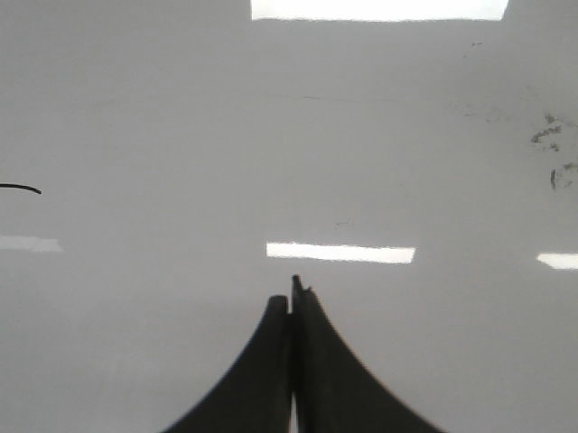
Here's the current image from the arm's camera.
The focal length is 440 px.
Q1. Depth estimate for the surface at (433, 160), please.
A1. Approximately 0.335 m.

Q2. Depth estimate for the surface at (284, 409), please.
A2. Approximately 0.066 m.

Q3. Depth estimate for the surface at (13, 334), please.
A3. Approximately 0.323 m.

Q4. Depth estimate for the surface at (252, 314), please.
A4. Approximately 0.320 m.

Q5. Depth estimate for the surface at (414, 384), please.
A5. Approximately 0.307 m.

Q6. Depth estimate for the surface at (237, 213), please.
A6. Approximately 0.333 m.

